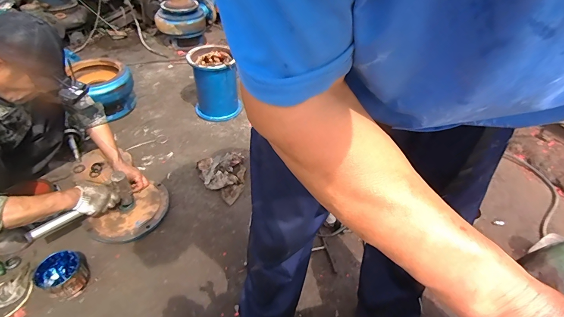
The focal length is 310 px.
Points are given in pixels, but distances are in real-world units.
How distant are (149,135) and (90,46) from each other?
129.8 cm

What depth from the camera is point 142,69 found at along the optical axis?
2086 mm

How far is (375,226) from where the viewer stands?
0.805ft

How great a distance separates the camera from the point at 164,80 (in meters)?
2.01

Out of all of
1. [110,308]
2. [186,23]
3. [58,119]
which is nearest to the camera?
[110,308]

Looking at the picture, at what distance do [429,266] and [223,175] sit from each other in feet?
3.77

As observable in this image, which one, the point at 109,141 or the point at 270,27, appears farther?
the point at 109,141

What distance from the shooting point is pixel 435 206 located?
0.808 feet

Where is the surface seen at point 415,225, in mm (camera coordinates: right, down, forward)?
(103, 51, 238)

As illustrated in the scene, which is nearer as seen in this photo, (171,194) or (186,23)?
(171,194)

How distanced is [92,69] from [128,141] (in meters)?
0.54

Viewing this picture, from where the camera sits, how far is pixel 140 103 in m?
1.81

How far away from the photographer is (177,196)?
130.3cm

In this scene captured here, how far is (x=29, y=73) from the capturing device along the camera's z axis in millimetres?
855

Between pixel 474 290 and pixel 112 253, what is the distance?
1.19 meters

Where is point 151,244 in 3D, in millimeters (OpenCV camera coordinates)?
(-483, 319, 1149)

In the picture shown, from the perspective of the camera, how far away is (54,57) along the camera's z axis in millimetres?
887

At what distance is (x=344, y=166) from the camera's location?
240 mm

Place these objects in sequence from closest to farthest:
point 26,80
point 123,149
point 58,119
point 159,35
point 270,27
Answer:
point 270,27 < point 26,80 < point 58,119 < point 123,149 < point 159,35

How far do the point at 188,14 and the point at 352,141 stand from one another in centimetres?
232.3

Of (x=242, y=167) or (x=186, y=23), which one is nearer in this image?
(x=242, y=167)

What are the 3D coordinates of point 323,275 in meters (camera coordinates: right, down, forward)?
(0.144, 0.405, 1.072)

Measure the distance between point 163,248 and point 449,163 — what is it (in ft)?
3.30
